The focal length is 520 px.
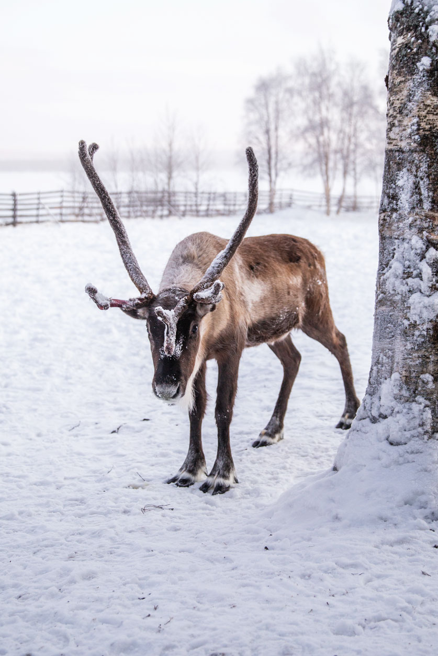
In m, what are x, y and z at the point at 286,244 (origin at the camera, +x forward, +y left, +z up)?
(5.32, -0.70, 0.87)

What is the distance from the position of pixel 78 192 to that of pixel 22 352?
54.7 feet

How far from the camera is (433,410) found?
2.95 meters

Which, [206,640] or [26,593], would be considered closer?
[206,640]

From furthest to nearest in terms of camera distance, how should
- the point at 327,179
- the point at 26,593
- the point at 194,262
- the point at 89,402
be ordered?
the point at 327,179
the point at 89,402
the point at 194,262
the point at 26,593

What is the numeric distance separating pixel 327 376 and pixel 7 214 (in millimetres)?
19979

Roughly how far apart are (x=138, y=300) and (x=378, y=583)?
2.20 m

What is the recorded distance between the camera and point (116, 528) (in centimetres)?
334

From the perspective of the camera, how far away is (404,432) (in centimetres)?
298

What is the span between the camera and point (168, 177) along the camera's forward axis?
35869mm

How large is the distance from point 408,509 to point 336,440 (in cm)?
196

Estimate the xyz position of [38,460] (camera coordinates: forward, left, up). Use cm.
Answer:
(452, 148, -107)

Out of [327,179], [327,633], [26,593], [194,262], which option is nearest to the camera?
[327,633]

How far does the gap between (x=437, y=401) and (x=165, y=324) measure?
1734 millimetres

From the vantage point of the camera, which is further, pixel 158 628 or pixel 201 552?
pixel 201 552

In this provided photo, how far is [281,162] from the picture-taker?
3205cm

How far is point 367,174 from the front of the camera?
3338cm

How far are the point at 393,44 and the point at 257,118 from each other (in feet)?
100

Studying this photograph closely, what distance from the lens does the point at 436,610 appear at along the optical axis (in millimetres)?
2226

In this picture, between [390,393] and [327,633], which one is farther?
[390,393]

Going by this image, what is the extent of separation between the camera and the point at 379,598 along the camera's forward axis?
2.35 meters

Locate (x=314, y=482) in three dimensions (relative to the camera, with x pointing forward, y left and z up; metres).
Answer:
(3.26, -0.59, -0.94)

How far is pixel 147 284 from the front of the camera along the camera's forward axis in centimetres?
378
